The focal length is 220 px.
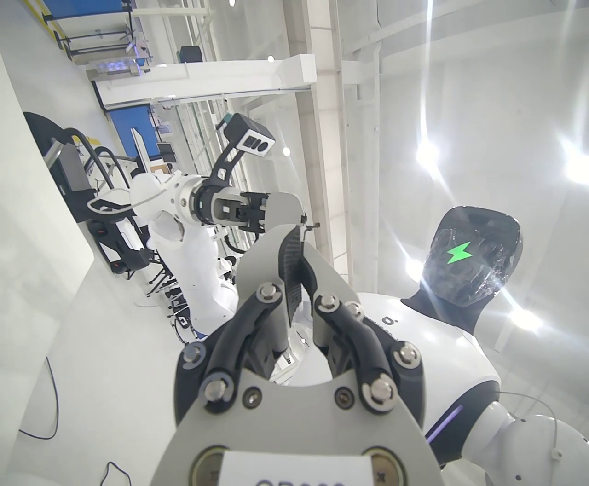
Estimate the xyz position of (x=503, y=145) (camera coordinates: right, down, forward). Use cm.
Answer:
(254.7, -122.9, 257.0)

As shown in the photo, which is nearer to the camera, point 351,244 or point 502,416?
point 502,416

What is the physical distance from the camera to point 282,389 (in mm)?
62

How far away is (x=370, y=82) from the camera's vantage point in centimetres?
361.8

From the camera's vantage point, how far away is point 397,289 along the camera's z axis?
4.61m

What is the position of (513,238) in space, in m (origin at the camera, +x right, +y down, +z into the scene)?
(0.396, -0.010, 0.385)

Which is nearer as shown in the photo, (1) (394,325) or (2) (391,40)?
(1) (394,325)

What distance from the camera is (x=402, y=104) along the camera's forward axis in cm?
337.1

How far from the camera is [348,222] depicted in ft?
16.39

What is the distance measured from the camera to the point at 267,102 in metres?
5.05

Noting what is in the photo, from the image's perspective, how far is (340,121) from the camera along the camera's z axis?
406.1cm

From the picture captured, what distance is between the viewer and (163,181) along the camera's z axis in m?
0.31

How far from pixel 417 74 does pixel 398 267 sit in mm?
3259

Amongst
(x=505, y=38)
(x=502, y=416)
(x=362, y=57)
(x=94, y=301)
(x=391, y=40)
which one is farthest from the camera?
(x=362, y=57)

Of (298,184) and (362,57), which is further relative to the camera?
(298,184)

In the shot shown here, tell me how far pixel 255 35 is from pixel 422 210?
4.58 meters

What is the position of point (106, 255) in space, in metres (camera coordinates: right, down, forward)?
(-1.869, 0.118, 2.058)

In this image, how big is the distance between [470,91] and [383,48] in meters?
1.56

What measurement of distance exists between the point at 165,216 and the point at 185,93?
4.59 m

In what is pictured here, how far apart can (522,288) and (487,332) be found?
3.226ft

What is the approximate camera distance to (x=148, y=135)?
13.002 feet

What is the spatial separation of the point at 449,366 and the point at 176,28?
6.34 m

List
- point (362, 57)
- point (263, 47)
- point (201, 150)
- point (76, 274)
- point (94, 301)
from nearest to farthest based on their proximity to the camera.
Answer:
point (76, 274), point (94, 301), point (362, 57), point (263, 47), point (201, 150)
